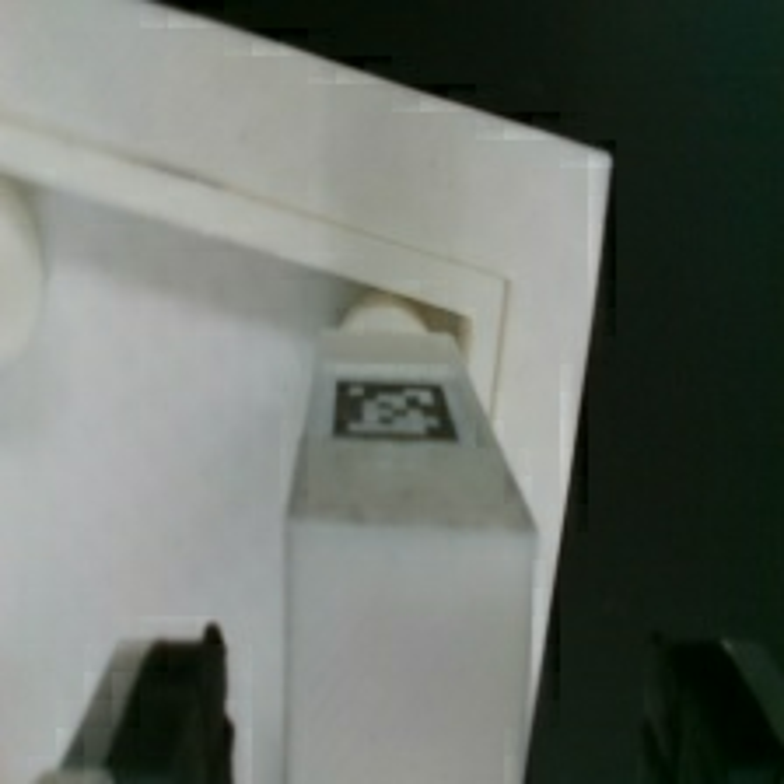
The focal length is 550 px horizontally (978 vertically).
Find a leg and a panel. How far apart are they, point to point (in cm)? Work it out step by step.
Leg: at (404, 526), depth ~ 6.7 cm
Panel: at (141, 456), depth ~ 16.3 cm
Difference across the image ~ 7.6 cm
Depth difference = 16.3 - 6.7 = 9.6 cm
Total distance = sqrt(difference across the image**2 + depth difference**2) = sqrt(7.6**2 + 9.6**2) = 12.2 cm
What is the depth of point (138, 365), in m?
0.160
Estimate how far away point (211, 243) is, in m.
0.156
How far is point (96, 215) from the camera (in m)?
0.155
